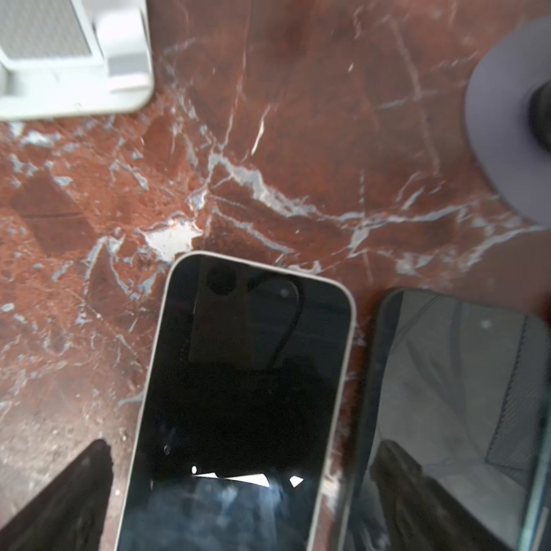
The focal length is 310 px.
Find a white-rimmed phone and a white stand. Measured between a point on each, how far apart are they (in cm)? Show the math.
White-rimmed phone: at (239, 404), depth ≈ 11.7 cm
White stand: at (48, 62), depth ≈ 10.7 cm
Gap in the image plane ≈ 13.2 cm
Depth gap = 11.7 - 10.7 = 1.0 cm
Distance = sqrt(gap in the image plane^2 + depth gap^2) = sqrt(13.2^2 + 1.0^2) = 13.2 cm
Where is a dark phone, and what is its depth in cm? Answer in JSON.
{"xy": [450, 419], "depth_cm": 12.2}
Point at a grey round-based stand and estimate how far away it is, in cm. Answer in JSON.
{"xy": [502, 158], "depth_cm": 13.3}
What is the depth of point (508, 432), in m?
0.12
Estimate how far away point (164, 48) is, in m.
0.12
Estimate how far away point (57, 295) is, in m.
0.12
